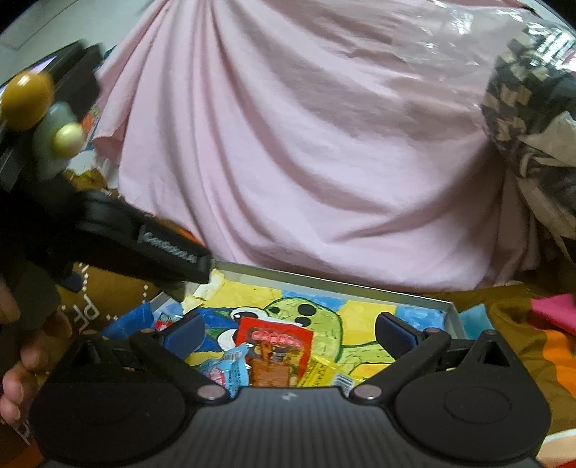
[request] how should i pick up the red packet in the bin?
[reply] gently pinch it by an edge
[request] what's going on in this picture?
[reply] a black gripper is in front of an open bin with a few colourful packets inside, with a pink cloth draped behind it and patterned fabric around.
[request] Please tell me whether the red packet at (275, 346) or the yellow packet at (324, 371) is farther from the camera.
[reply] the red packet
